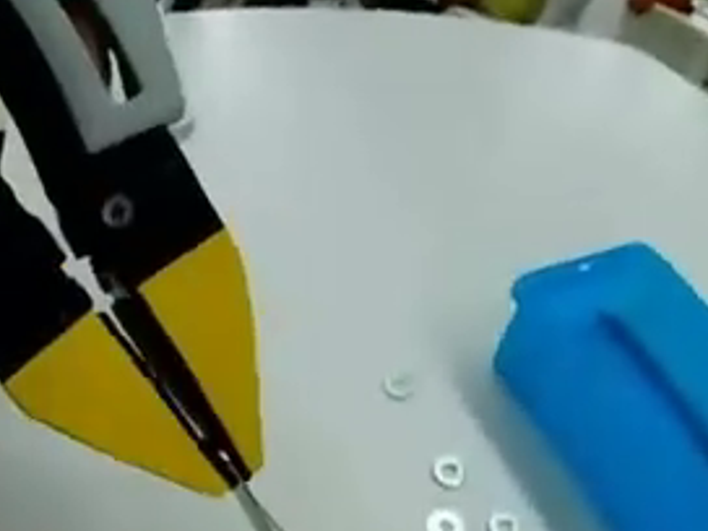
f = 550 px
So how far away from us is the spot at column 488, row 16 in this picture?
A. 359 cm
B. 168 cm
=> B. 168 cm
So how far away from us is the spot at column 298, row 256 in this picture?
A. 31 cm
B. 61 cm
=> A. 31 cm
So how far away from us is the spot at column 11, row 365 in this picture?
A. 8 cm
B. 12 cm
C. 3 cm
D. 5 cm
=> A. 8 cm
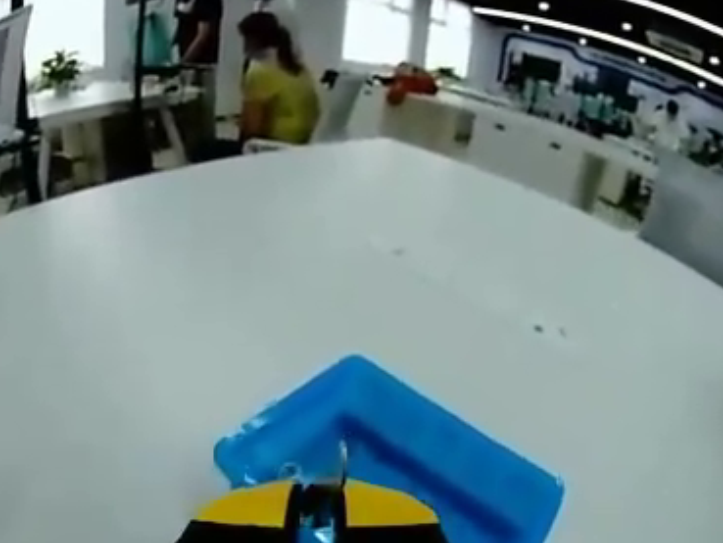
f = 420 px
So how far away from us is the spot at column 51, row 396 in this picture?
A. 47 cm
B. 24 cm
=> B. 24 cm
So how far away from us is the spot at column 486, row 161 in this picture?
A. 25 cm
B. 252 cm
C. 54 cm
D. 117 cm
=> B. 252 cm
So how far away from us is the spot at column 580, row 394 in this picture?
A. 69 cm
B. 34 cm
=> B. 34 cm
